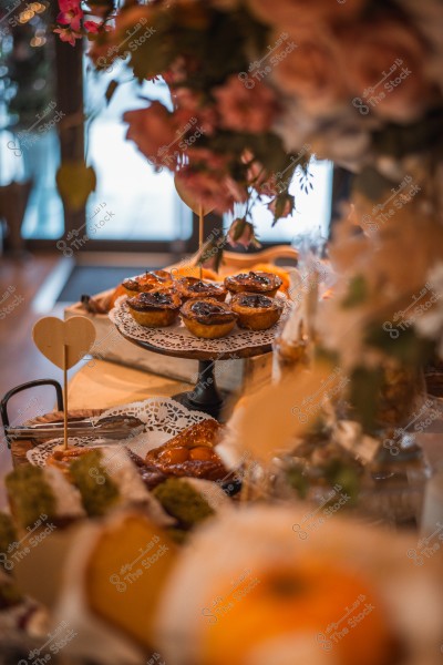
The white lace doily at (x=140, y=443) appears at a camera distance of 5 feet.
